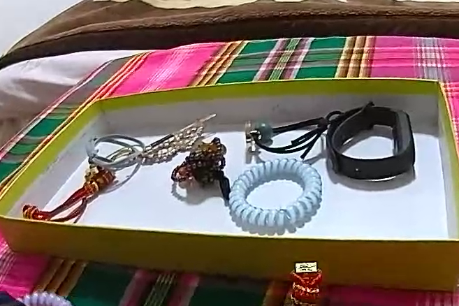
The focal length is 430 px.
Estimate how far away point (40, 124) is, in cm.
39.3
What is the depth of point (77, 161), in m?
0.313
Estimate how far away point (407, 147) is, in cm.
23.7
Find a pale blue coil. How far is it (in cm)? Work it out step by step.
Pixel: (257, 219)
Edges: (229, 195), (321, 195)
Apparent span = 321 − 229 = 92 px
Real span ≈ 5.2 cm
Depth = focal length × real span / apparent span = 430 × 5.2 / 92 = 24.3 cm
